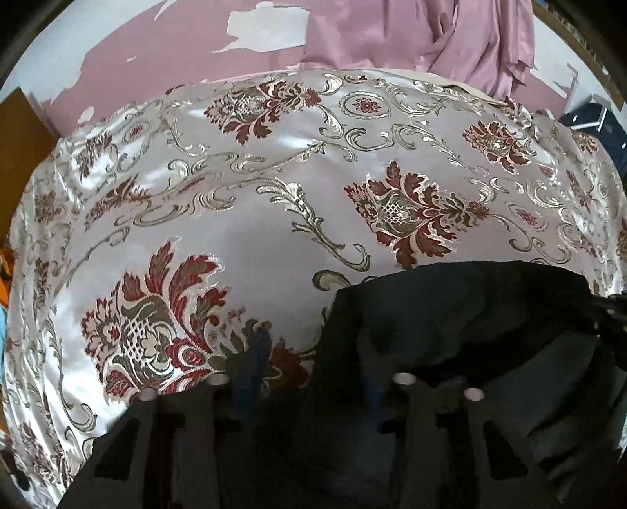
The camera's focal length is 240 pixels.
[request] Point to a floral bedspread.
[reply] [274, 195]
